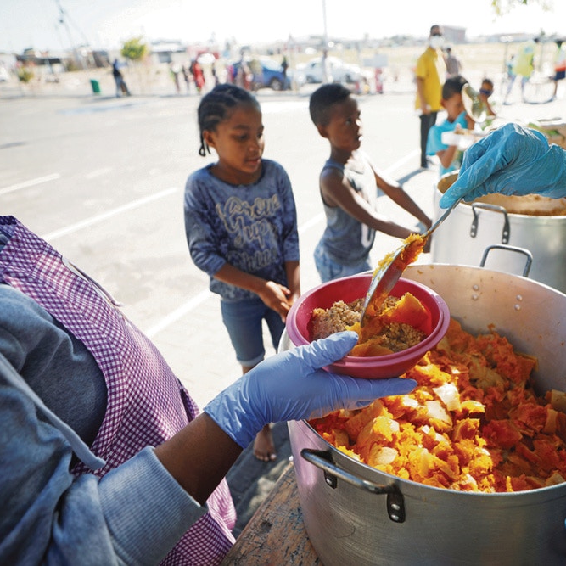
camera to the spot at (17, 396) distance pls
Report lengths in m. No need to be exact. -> 0.30 meters.
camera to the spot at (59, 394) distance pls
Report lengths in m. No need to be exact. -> 0.35 meters.
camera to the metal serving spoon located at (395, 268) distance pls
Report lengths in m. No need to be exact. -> 0.51 meters.
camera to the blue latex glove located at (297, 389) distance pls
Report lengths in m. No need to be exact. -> 0.41 meters.
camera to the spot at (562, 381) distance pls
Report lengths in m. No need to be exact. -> 0.56 meters.
